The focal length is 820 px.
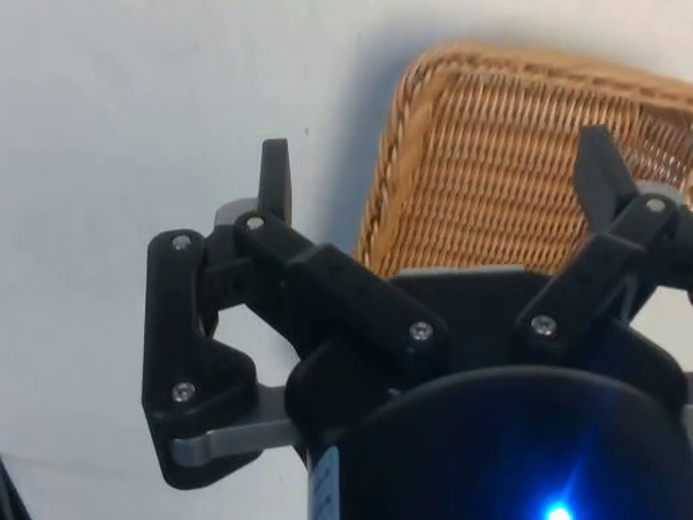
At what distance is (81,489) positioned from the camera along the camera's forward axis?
74.8 cm

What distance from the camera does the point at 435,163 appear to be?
0.526 m

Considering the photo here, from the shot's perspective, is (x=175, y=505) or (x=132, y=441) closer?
(x=132, y=441)

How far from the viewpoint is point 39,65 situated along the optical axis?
488mm

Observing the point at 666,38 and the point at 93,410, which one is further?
the point at 93,410

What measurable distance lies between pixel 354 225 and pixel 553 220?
136 millimetres

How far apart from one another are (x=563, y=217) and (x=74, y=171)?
12.88 inches

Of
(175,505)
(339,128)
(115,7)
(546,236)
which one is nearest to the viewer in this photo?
(115,7)

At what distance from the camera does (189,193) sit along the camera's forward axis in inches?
21.55

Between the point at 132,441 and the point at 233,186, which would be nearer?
the point at 233,186

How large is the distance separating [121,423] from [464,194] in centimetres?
35.7

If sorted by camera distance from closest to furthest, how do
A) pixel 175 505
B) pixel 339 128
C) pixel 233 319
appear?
1. pixel 339 128
2. pixel 233 319
3. pixel 175 505

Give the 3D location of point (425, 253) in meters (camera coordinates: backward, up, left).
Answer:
(-0.575, 0.004, -0.056)

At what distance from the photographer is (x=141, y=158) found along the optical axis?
529mm

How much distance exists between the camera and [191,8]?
46.9 centimetres

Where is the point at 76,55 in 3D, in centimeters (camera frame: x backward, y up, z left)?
(-48.5, 12.0, 16.0)

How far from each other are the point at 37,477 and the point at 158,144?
0.377 m

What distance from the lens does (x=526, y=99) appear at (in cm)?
50.0

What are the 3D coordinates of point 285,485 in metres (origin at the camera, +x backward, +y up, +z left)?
(-0.754, -0.208, 0.056)

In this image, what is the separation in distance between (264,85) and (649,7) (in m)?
0.229

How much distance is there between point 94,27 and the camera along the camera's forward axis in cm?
47.5

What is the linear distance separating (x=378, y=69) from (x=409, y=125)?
5.1 centimetres

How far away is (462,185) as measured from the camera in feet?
1.766
